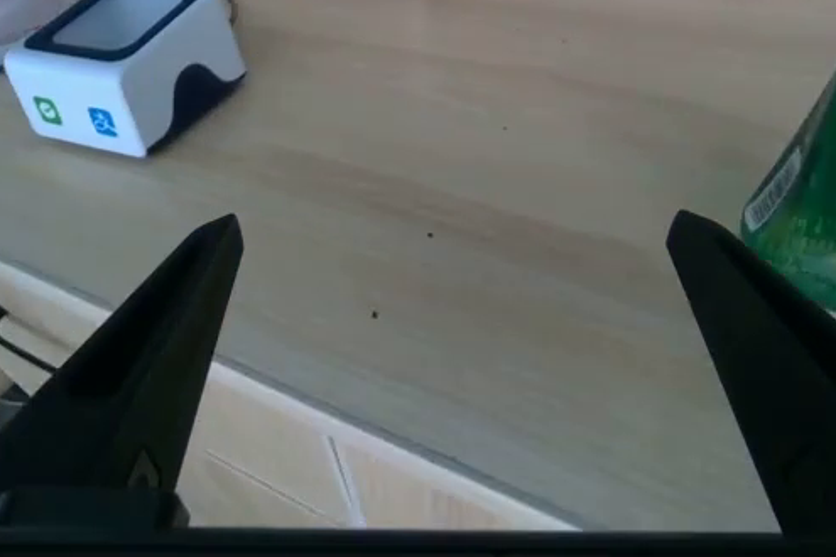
The width of the white barcode scanner at (129, 66) is 14.5 cm.
The straight-line distance between the green label at (46, 108) and the white barcode scanner at (129, 66) is 7.5 cm.
